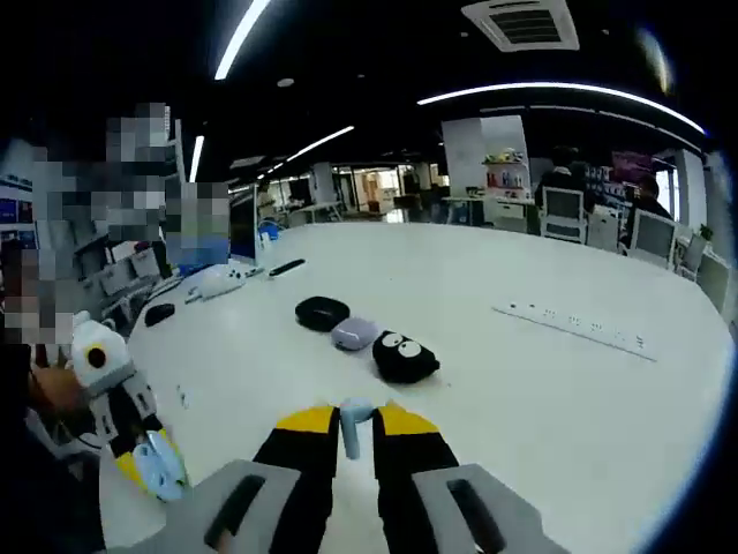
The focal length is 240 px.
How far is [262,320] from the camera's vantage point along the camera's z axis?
394mm

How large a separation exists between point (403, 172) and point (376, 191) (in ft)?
2.520

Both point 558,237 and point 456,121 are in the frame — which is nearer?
point 558,237

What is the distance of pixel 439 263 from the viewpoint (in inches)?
20.72

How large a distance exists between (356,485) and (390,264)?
475 mm

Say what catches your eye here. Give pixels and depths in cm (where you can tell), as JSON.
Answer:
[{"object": "light blue earbud", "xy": [351, 424], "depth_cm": 10.7}, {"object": "black oval case", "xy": [322, 312], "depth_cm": 34.0}, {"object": "lavender case", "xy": [355, 334], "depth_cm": 28.5}, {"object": "power strip", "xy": [574, 324]}, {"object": "blue case", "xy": [165, 466]}]

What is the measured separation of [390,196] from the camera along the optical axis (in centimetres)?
526.1

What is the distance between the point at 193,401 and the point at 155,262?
2108 millimetres

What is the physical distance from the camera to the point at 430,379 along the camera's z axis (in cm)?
22.5

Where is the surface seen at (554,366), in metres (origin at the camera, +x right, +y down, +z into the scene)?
(0.208, 0.079, 0.190)

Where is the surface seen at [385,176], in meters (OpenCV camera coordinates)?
(0.599, -2.665, 5.096)

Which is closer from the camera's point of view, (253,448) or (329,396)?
(253,448)

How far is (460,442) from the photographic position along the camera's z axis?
0.152 metres

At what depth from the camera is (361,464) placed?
0.151 meters

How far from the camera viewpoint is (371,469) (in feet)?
0.477

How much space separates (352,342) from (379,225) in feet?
3.041

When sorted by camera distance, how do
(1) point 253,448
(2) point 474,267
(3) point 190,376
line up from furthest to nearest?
(2) point 474,267, (3) point 190,376, (1) point 253,448

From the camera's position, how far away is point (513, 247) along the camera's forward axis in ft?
1.876
